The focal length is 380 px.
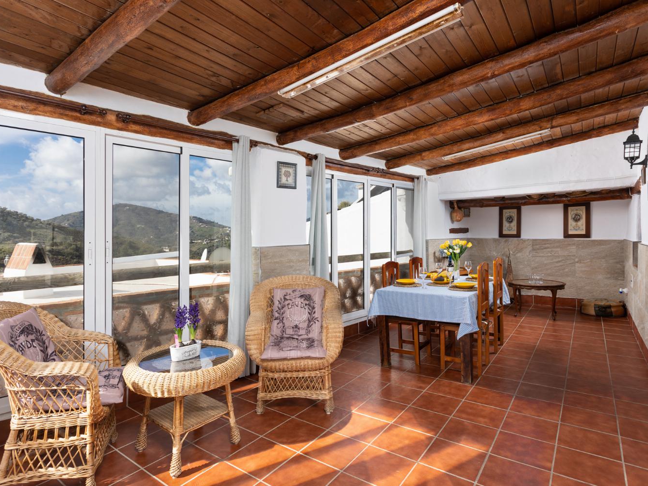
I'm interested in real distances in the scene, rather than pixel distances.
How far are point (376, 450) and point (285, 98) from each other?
271cm

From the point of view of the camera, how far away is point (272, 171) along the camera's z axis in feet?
13.4

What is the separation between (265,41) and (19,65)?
1654 millimetres

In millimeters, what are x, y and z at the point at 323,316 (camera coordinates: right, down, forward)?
(-1, 659, 3426)

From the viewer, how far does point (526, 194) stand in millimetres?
6035

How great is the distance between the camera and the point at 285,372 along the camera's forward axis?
3.05 meters

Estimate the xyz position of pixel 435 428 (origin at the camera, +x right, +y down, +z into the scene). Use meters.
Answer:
(0.79, 1.32, 2.71)

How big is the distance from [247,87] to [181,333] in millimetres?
1871

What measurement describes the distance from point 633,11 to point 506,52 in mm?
713

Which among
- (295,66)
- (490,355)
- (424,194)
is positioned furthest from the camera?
(424,194)

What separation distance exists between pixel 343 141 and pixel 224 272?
7.15 feet

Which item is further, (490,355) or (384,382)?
(490,355)

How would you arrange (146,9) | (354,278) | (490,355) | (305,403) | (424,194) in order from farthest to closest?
(424,194)
(354,278)
(490,355)
(305,403)
(146,9)

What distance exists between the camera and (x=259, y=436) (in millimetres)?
2668

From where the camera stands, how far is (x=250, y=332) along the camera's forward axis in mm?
3151

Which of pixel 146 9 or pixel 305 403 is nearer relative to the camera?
pixel 146 9

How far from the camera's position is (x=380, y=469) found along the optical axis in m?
2.26

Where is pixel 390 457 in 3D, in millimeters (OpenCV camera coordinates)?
(414, 1336, 2380)

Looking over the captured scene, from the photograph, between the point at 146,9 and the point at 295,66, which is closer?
the point at 146,9

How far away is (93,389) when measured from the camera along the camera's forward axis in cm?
210

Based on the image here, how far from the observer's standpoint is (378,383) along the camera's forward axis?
140 inches

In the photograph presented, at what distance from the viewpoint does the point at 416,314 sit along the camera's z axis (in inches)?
147

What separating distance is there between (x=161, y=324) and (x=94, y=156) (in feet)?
4.87
